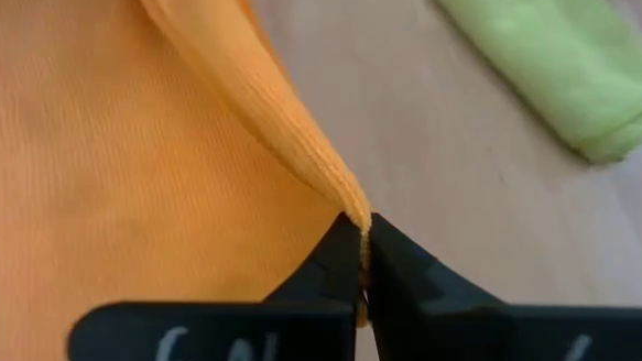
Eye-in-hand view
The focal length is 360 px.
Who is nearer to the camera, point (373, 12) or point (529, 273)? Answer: Point (529, 273).
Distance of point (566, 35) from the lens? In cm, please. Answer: 22.7 centimetres.
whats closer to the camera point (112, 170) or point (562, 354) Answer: Point (562, 354).
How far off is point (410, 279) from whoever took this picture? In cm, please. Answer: 6.8 centimetres.
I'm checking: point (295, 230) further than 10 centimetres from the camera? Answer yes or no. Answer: Yes.
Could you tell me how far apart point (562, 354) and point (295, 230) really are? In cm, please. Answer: 12.2 centimetres.
